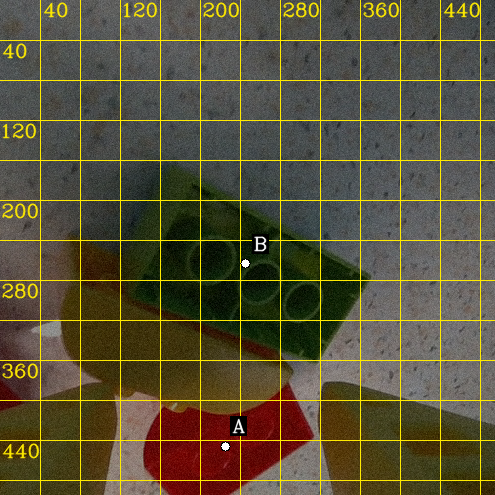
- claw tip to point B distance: 3 centimeters
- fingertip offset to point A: 0 centimeters right; 4 centimeters down; 2 centimeters forward
